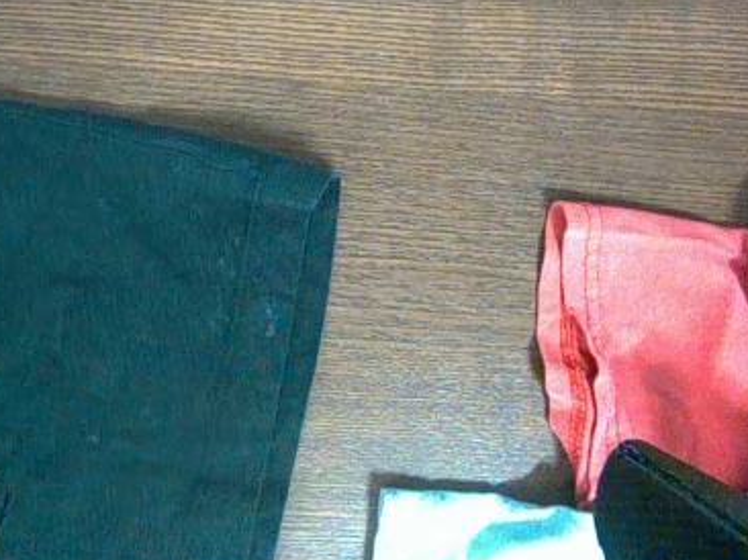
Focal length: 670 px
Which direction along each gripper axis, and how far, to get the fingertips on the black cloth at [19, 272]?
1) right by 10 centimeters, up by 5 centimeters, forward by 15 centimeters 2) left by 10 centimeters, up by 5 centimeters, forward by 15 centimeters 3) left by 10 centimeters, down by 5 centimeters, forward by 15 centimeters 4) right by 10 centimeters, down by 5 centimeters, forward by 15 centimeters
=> 3) left by 10 centimeters, down by 5 centimeters, forward by 15 centimeters
